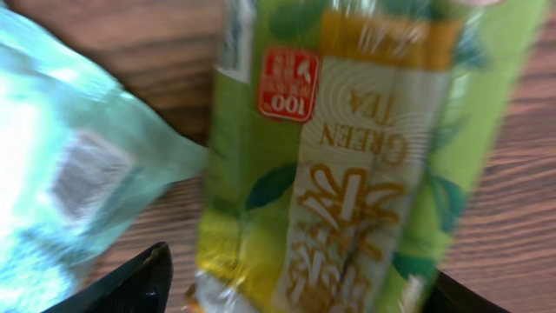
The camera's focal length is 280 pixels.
the pale blue packet near (95,156) side relative to gripper (left/right): left
